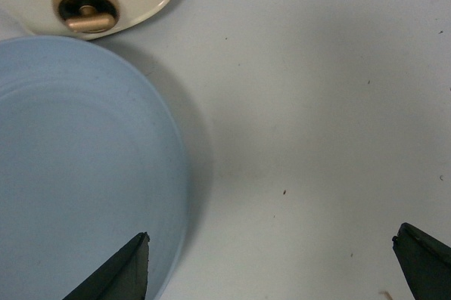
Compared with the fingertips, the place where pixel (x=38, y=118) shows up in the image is higher.
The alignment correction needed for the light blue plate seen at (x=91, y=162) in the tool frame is 118 millimetres to the left and 42 millimetres down.
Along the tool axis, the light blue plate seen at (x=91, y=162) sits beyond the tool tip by 123 millimetres.
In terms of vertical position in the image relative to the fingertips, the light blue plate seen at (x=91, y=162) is further up.
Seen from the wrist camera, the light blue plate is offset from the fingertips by 118 millimetres to the left.
